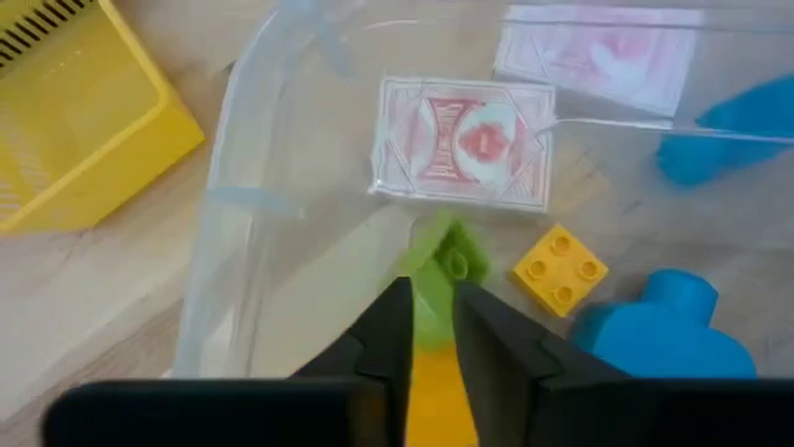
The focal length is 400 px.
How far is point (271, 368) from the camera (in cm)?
21.5
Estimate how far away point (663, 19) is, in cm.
20.5
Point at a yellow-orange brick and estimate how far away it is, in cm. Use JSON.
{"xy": [558, 272], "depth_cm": 18.9}
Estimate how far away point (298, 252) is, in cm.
22.4
